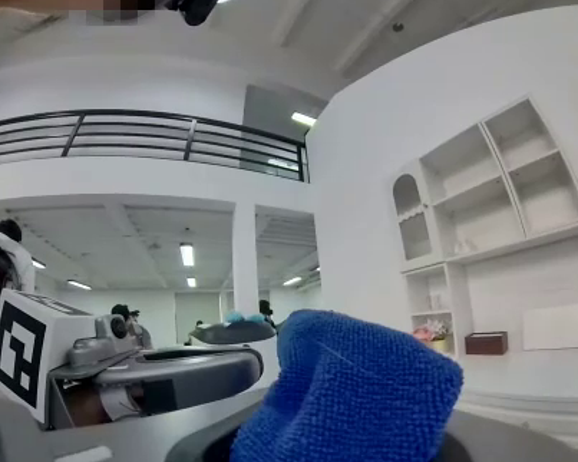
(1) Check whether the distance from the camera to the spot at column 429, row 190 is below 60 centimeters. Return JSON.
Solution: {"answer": false}
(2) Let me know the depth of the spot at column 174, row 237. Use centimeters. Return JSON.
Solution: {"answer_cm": 358.8}
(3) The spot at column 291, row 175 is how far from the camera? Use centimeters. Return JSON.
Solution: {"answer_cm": 329.5}
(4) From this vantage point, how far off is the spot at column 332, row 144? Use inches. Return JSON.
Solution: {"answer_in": 105.1}
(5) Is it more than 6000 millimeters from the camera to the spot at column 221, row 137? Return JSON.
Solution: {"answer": false}
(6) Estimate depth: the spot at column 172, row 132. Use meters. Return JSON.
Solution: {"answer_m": 2.760}
